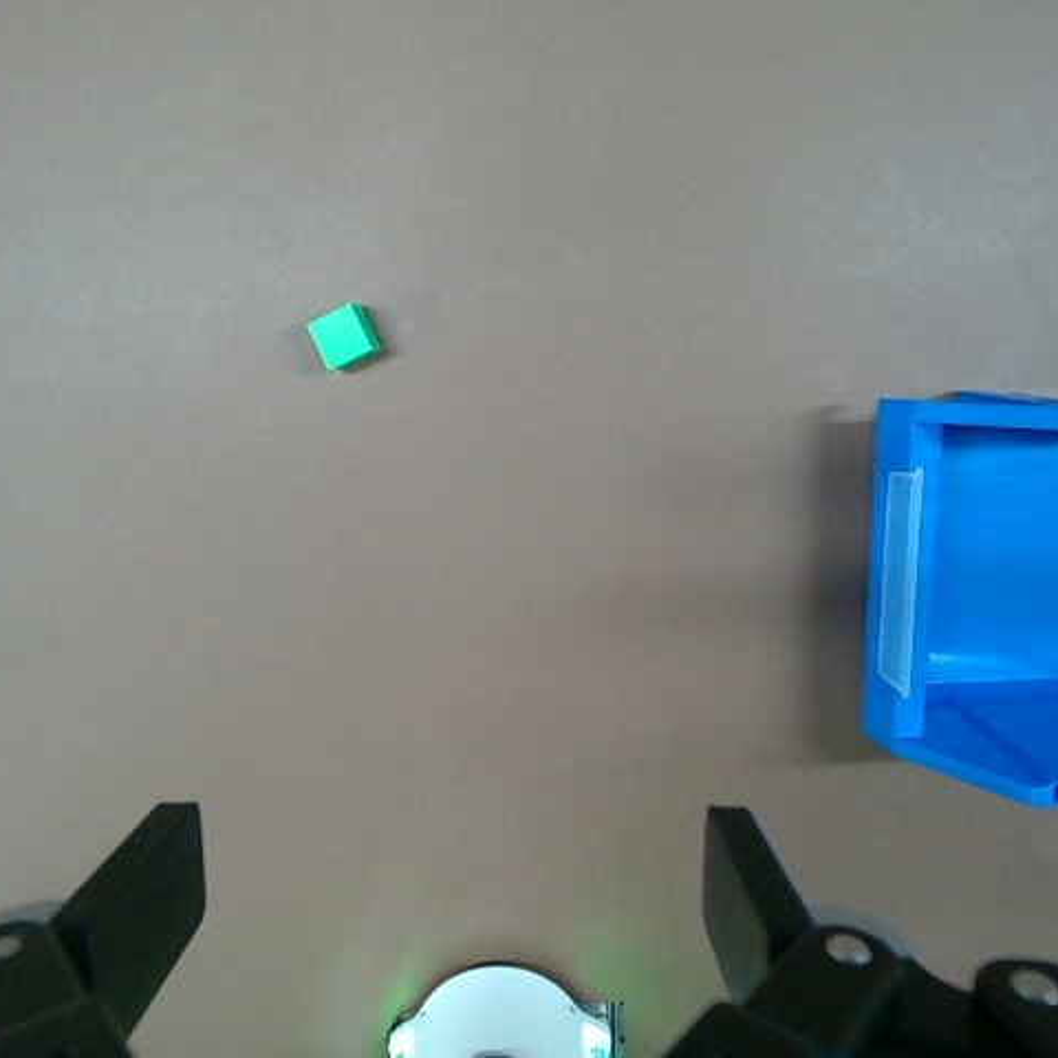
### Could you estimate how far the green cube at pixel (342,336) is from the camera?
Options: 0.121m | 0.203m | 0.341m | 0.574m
0.574m

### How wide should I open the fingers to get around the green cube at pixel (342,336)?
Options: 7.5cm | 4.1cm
4.1cm

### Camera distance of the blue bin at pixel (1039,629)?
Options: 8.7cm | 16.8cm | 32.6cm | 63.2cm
63.2cm

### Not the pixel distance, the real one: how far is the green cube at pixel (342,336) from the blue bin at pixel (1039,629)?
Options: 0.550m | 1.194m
0.550m

